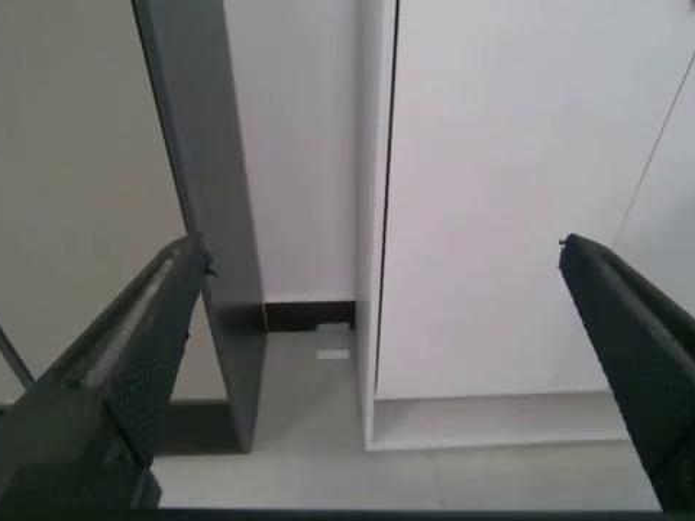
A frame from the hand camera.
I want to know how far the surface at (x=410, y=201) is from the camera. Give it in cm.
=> Depth: 45.3 cm.
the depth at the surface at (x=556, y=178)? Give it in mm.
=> Close to 440 mm.
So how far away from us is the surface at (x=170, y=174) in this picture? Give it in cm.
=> Its depth is about 42.8 cm.
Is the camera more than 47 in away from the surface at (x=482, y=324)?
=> No
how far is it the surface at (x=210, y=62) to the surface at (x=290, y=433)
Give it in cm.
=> My estimate is 54.2 cm.
